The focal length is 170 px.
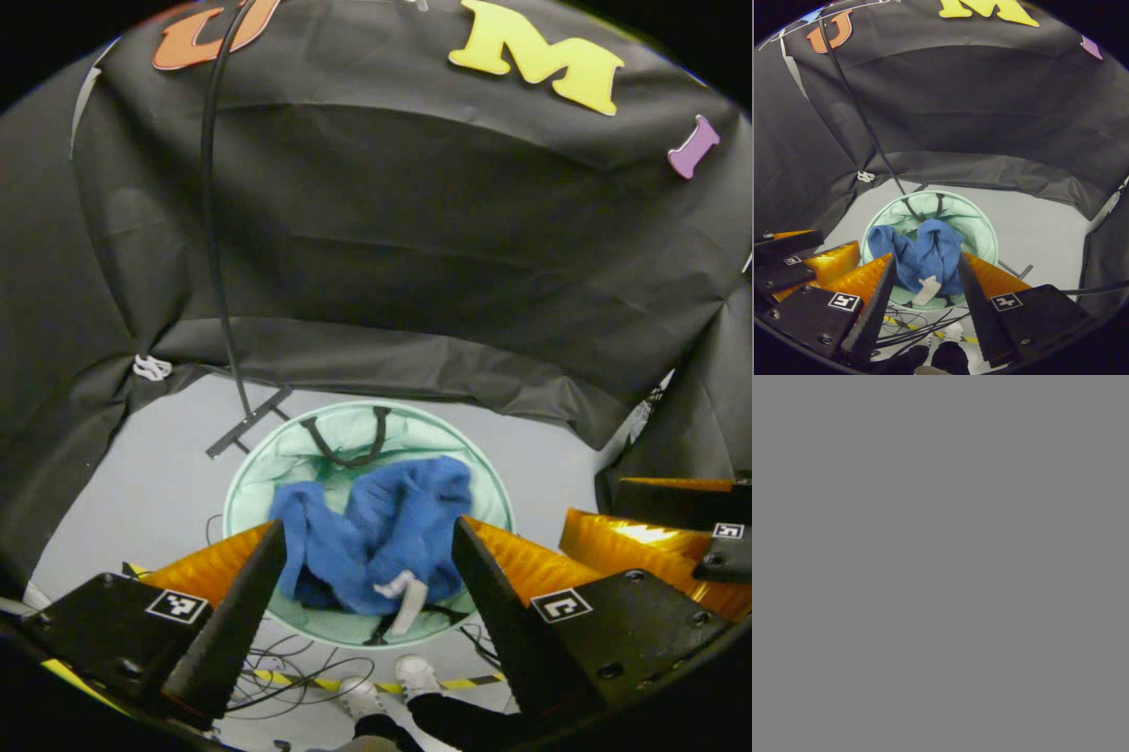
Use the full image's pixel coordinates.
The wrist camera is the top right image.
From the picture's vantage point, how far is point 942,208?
1.494ft

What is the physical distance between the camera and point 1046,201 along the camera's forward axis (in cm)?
85.2

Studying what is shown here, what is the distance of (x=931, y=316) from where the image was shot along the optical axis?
491 millimetres

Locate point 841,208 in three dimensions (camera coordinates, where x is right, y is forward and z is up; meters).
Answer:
(-0.689, 0.986, -0.163)

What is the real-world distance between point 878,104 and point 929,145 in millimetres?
352

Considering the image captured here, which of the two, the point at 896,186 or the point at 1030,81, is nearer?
the point at 1030,81

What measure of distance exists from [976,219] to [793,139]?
1.016 metres

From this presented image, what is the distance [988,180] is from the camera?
93.4cm

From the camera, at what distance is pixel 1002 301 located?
0.212 ft

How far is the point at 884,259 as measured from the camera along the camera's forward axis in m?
0.131

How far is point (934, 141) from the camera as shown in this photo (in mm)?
797

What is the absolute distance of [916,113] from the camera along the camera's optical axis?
657mm

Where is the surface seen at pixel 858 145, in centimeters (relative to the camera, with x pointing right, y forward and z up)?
(-51.4, 91.4, 30.7)

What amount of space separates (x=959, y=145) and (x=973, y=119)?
0.187 meters

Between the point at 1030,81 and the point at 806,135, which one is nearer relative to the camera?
the point at 1030,81

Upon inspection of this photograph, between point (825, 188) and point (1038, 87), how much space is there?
1331 mm

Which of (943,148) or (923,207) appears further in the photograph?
(943,148)
